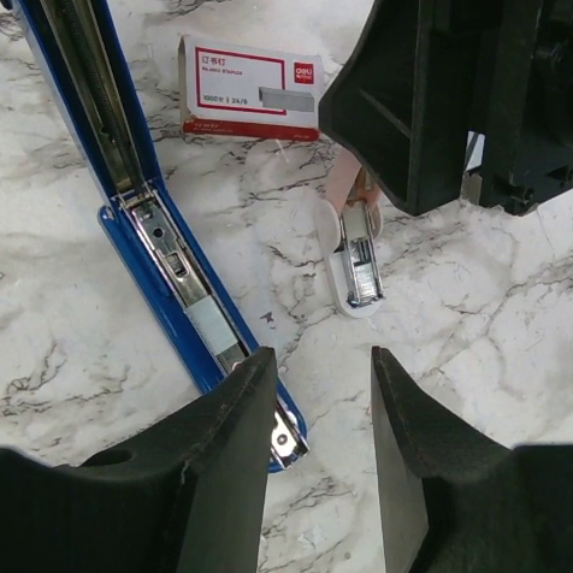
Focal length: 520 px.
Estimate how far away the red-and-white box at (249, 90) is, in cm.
23.9
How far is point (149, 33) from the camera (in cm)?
24.1
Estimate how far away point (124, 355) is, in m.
0.238
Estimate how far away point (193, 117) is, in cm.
23.5
